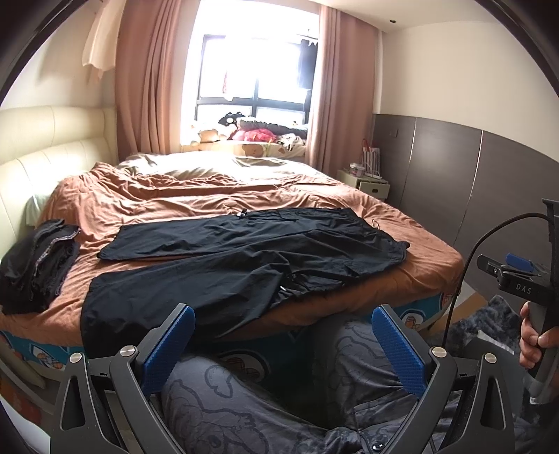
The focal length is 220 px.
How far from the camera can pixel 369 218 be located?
0.830m

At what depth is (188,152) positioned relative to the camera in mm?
1439

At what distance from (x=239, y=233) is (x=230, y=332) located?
338mm

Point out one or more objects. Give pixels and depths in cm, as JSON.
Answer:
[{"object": "small nightstand", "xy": [372, 185], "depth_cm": 176.3}, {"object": "bed", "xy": [419, 244], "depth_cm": 66.8}]

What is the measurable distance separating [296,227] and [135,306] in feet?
1.660

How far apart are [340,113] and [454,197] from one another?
4.123 ft

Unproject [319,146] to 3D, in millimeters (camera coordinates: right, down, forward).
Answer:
(365, -875, 1820)

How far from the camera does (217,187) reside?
36.76 inches

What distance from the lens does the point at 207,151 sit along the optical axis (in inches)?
60.77

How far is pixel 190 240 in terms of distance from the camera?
22.29 inches

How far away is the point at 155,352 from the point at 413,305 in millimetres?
640

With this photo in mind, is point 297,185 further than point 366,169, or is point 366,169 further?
point 366,169

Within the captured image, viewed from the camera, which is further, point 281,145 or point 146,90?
point 281,145

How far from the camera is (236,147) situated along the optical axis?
1748mm

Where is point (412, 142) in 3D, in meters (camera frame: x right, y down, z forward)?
(1.179, -0.884, 1.507)

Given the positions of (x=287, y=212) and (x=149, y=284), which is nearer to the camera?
(x=149, y=284)

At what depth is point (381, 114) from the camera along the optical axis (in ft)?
5.794

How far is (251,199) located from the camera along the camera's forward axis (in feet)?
2.819
